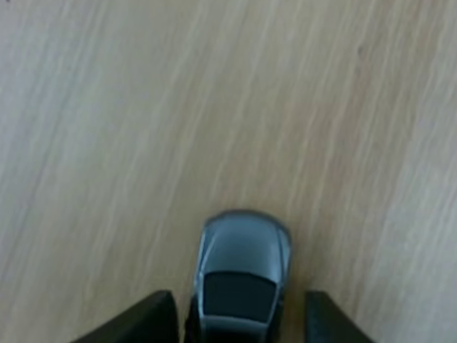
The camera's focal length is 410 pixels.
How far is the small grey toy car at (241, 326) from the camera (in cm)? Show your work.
Physical size ≈ 2.5 cm
Edge pixels: (187, 317), (276, 332)
Apparent size = sqrt((276 - 187)^2 + (332 - 317)^2) = 90 px
Distance from the camera = focal length * physical size / apparent size = 410 * 2.5 / 90 = 11.4 cm
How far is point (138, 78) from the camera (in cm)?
13.0
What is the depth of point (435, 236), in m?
0.133
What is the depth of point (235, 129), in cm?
13.1
